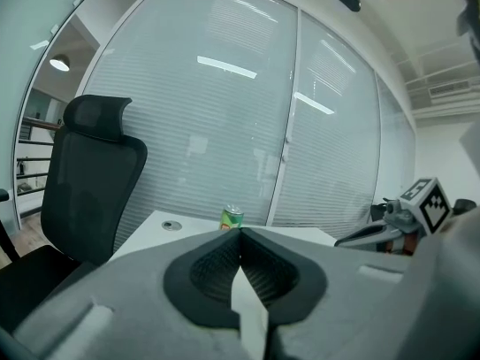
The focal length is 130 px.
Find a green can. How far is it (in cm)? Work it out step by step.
Pixel: (232, 217)
Endpoints: (221, 216), (243, 220)
Apparent span = sqrt((243 - 221)^2 + (220 - 216)^2) = 22 px
Actual span ≈ 6.4 cm
Depth = focal length * actual span / apparent span = 130 * 6.4 / 22 = 37.8 cm
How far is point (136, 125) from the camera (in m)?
0.474
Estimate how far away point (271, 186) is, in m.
0.635
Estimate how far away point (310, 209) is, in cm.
70.7
